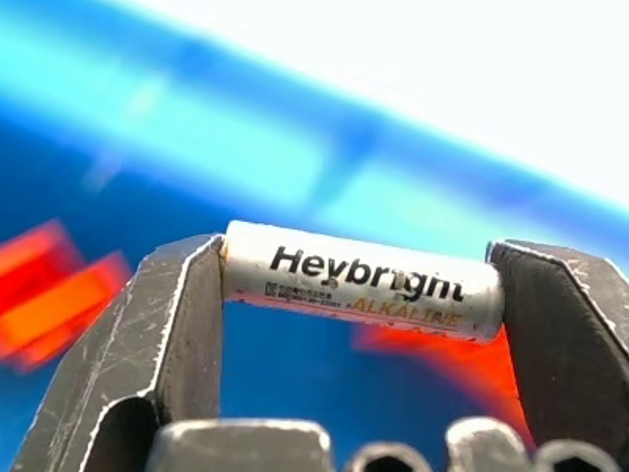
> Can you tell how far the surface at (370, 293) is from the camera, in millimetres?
about 101 mm
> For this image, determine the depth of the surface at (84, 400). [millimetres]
about 61 mm
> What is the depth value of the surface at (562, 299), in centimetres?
about 7.7 cm
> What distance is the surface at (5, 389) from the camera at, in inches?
about 6.8 in
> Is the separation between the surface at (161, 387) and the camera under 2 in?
no
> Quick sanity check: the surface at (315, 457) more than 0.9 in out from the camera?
yes
